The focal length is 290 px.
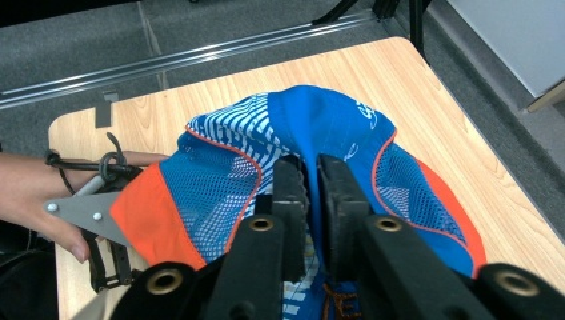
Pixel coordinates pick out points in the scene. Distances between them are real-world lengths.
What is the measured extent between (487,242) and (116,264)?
43.9 cm

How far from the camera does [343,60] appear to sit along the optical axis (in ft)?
1.614

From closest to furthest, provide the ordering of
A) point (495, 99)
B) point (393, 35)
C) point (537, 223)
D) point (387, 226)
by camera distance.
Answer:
point (387, 226) < point (537, 223) < point (495, 99) < point (393, 35)

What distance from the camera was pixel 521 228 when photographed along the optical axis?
0.383 metres

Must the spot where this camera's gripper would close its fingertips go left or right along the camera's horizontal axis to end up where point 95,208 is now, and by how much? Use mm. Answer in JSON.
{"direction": "left", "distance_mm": 151}

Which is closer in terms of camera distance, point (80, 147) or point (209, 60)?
point (80, 147)

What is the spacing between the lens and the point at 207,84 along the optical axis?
0.450 m

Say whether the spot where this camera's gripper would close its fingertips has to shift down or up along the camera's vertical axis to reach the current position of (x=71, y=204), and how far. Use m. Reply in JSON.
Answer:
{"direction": "down", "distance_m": 0.026}

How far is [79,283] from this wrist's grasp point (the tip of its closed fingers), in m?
0.336

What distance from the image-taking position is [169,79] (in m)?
1.241

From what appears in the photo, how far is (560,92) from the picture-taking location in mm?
1141

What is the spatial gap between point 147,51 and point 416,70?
1.183m

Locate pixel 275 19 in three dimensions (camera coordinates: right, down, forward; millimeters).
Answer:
(-34, -693, 1426)

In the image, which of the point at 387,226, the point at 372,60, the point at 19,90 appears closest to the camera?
the point at 387,226

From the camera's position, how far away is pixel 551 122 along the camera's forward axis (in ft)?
4.098

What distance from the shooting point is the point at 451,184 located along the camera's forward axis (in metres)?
0.405

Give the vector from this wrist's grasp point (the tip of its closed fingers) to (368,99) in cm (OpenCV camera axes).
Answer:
(12.9, -10.3, 34.8)

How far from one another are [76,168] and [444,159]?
45.1cm

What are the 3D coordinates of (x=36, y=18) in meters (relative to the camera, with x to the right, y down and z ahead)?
(-0.949, -0.548, 1.115)

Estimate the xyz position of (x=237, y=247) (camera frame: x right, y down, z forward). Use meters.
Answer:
(-0.009, 0.019, 0.062)

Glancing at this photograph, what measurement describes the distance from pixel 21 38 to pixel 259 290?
1730 millimetres

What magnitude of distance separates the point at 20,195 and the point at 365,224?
1.053ft

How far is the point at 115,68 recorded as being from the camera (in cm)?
121.1

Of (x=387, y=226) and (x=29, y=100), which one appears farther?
(x=29, y=100)

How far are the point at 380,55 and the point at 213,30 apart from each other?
108.1cm

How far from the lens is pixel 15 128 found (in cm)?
109.2
